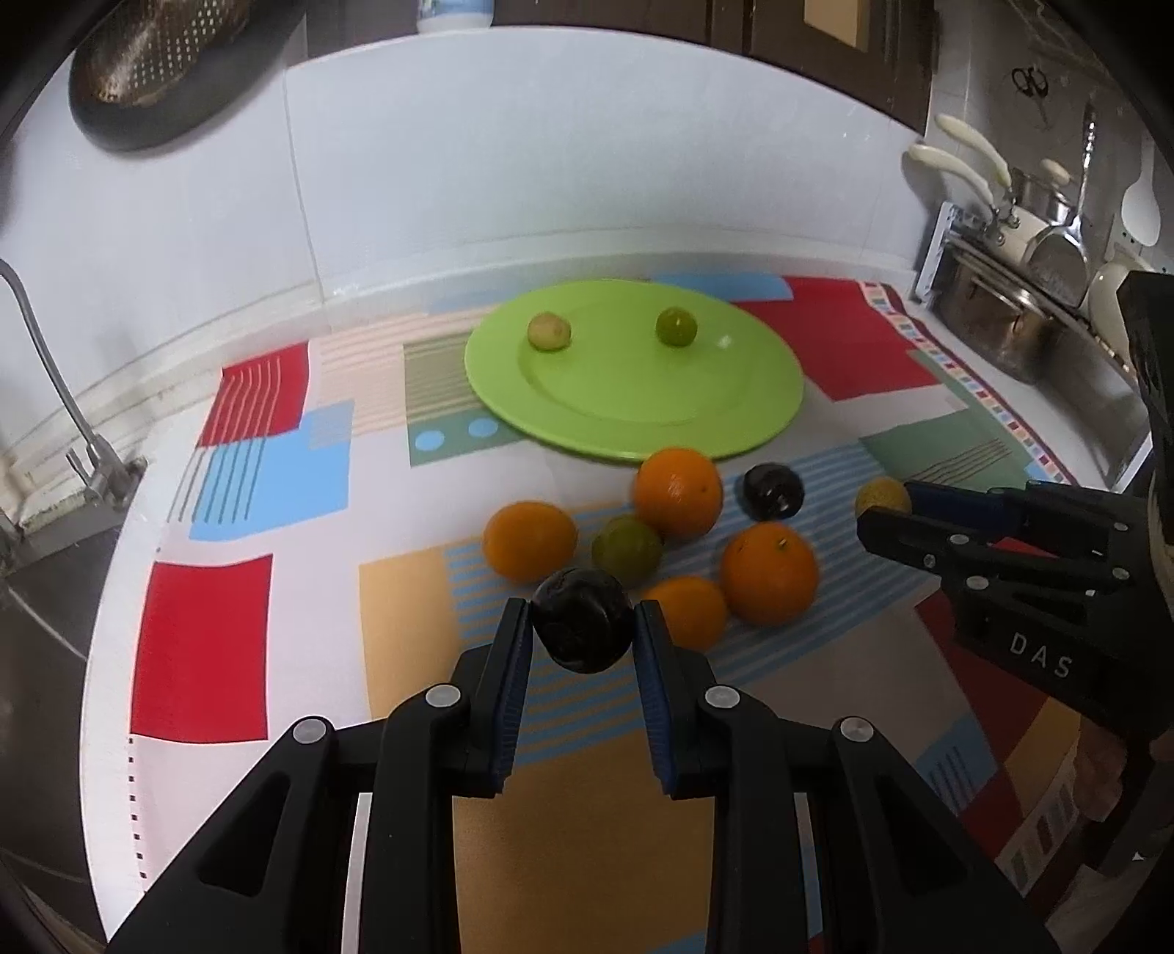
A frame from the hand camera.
Looking at the picture, what's the actual width of the dark fruit at x=585, y=617 in mm? 25
What is the depth value of the green fruit at x=625, y=548 in mm? 172
Measure how far the lime-green plate at x=621, y=395 and the green fruit at x=625, y=548 are from each other. Use mm. 124
